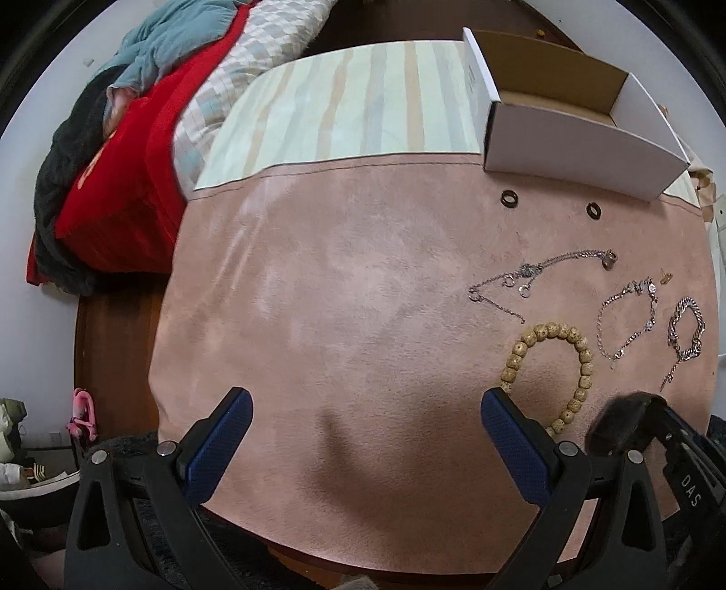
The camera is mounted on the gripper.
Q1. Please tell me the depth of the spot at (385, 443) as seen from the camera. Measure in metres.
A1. 0.160

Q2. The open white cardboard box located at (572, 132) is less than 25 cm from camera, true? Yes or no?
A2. Yes

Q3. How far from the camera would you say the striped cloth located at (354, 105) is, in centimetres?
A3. 21.7

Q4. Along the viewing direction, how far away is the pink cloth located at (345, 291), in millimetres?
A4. 184

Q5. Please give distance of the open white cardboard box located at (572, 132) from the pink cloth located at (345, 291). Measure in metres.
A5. 0.188

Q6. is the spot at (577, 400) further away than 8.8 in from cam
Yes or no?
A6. No

